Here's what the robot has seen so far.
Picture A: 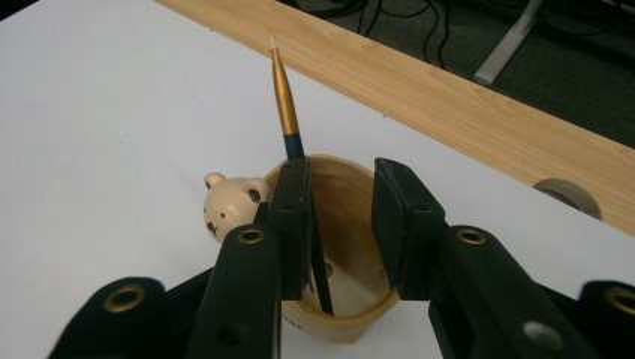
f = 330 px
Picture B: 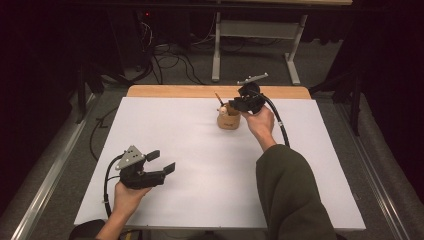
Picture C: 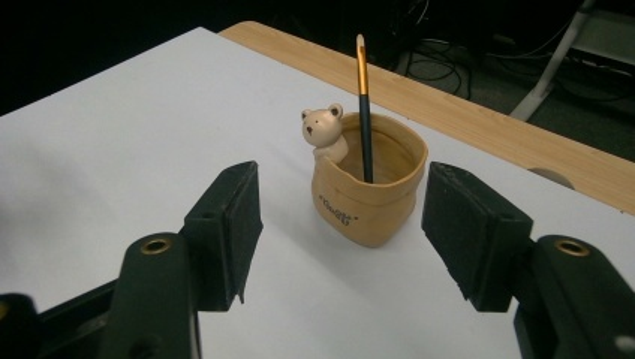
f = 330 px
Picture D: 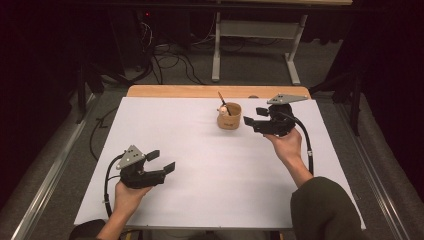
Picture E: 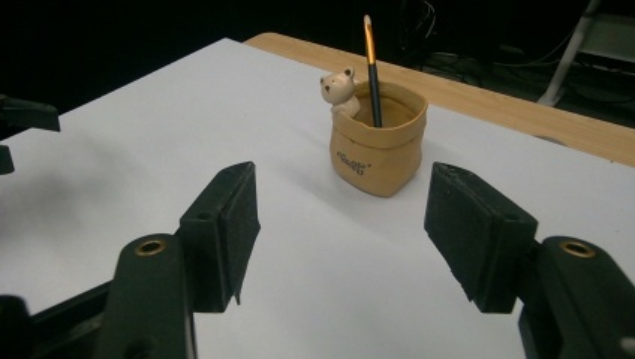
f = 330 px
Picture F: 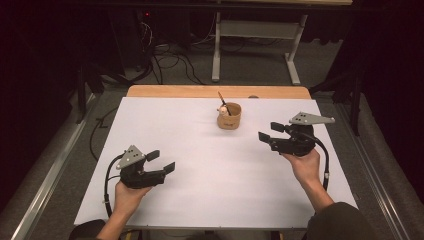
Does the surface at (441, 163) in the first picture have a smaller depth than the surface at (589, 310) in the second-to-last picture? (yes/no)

No

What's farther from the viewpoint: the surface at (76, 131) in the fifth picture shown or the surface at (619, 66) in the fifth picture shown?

The surface at (619, 66) in the fifth picture shown

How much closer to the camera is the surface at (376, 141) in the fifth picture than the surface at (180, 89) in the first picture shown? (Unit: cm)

3.9 centimetres

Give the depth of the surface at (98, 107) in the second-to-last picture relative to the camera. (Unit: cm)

48.0 centimetres

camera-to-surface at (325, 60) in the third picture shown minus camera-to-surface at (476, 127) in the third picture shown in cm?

11.6 centimetres

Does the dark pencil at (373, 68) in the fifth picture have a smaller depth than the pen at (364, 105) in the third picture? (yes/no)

No

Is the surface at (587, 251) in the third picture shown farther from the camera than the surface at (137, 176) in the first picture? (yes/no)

No

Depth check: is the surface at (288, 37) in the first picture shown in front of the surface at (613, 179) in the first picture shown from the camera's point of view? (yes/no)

No

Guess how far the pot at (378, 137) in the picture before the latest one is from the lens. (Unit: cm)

24.8 centimetres

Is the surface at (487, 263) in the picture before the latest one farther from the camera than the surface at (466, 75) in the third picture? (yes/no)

No

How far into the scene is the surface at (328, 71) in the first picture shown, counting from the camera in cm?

32.3 centimetres

